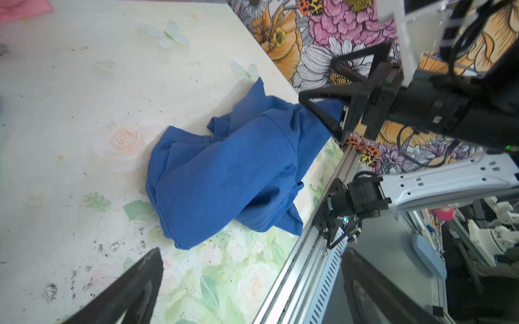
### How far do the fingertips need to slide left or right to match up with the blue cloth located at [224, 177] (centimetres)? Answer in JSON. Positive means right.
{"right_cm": -4.1}

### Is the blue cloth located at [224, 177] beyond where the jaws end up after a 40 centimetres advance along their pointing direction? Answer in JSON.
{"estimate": false}

